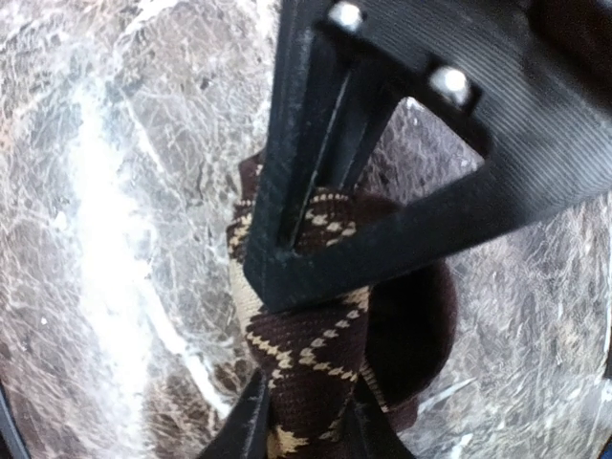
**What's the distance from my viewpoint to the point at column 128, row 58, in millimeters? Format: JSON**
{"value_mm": 82}

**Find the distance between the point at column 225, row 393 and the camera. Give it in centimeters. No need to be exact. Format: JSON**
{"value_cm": 9}

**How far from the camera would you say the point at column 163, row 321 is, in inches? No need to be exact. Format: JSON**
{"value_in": 3}

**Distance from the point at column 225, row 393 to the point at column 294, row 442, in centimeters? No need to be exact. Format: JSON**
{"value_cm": 4}

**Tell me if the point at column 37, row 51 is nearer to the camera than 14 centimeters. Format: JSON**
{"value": true}

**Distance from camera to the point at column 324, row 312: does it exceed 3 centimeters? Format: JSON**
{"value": true}

